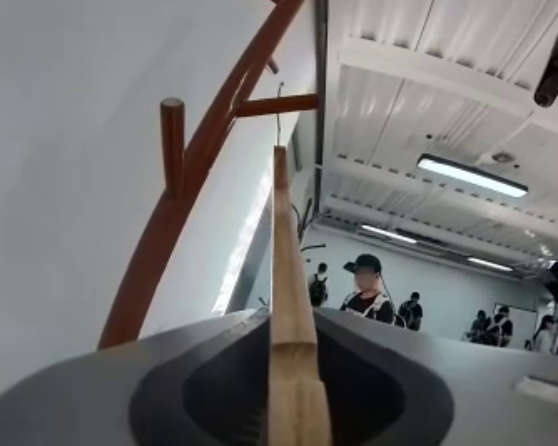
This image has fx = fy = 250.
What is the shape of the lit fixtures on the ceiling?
The lit ceiling fixtures are long, narrow rectangles.
Determine whether the point at column 263, row 126 is positioned at a distance of less than 2 m from the camera. Yes or no?
Yes.
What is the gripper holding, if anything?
A light wooden hanger
Now determine: the point at column 423, row 191 or the point at column 383, row 191, which is farther from the camera?
The point at column 383, row 191.
Let me know how far beyond the point at column 246, row 92 the point at column 353, row 151 sits along the viewing direction. Report lengths in metres.
Roughly 2.73 m.
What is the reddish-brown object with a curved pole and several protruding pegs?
It appears to be a wooden coat rack.
What depth would a depth sensor at the camera report for the coat rack near column 197, row 176? Report lengths in metres.
Roughly 0.23 m.
